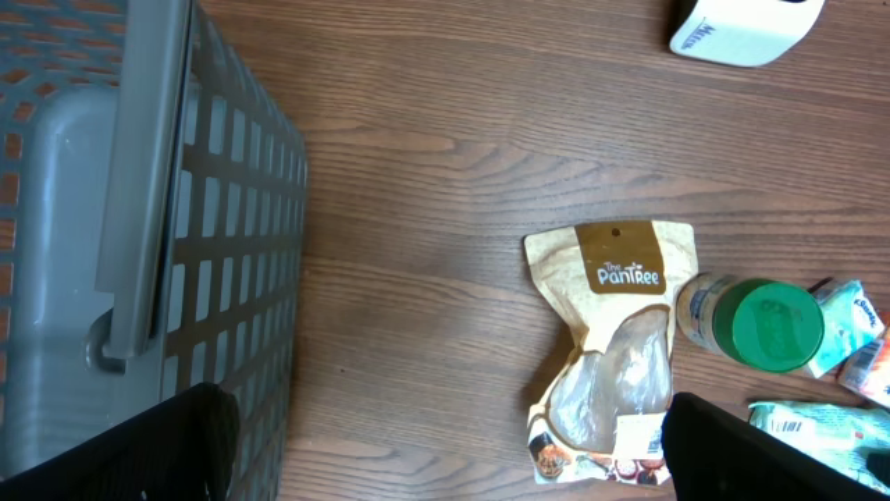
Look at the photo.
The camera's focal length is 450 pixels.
Prompt: Estimate how much forward motion is left before the fingertips draw level with the grey basket at (153,160).
Response: The remaining forward travel before the fingers are even with the grey basket at (153,160) is 5.8 centimeters.

Prompt: Robot self-check: advance 50 centimeters in gripper direction; still short of the green cap at (768,313)?
Response: Nope.

Prompt: Say the move that gets the fingers lined up with the grey basket at (153,160).
Response: To center the grey basket at (153,160) on the tool axis, the gripper moves 8.5 centimeters to the left and 3.8 centimeters up.

Prompt: Relative to my fingertips, how far to the side is the green cap at (768,313)?
Response: Relative to the jaws, the side-to-side position of the green cap at (768,313) is 23.1 centimeters to the right.

